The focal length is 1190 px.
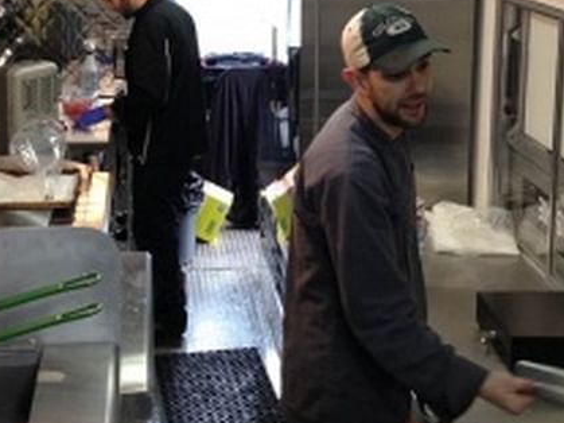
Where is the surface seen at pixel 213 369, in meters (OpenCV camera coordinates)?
(-0.27, 0.63, 4.75)

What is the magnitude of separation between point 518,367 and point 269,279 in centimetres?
288

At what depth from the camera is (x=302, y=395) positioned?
95.0 inches

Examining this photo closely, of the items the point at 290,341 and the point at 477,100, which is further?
the point at 477,100

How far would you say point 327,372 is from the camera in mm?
2358

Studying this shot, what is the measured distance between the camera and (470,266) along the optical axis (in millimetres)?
3644

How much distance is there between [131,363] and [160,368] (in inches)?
103

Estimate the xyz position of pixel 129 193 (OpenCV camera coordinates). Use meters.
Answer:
(-0.74, -0.09, 5.72)

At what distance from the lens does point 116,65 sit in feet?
22.8

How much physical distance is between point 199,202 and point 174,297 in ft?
2.86

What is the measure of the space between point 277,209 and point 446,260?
2.89 ft

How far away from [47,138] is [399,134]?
1896 millimetres

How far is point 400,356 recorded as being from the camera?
225cm

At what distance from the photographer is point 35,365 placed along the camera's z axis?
2.05 meters

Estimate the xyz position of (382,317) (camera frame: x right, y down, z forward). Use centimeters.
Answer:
(19, 20, 224)

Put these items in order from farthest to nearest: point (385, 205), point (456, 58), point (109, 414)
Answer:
point (456, 58) → point (385, 205) → point (109, 414)

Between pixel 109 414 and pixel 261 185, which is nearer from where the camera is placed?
pixel 109 414

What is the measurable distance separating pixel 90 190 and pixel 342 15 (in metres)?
1.07

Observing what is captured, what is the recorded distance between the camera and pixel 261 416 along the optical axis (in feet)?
14.1

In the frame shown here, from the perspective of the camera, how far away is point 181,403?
174 inches

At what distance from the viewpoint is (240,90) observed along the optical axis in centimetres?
670

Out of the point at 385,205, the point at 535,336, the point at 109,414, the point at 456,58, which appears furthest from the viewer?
the point at 456,58

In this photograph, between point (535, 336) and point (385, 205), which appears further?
point (535, 336)
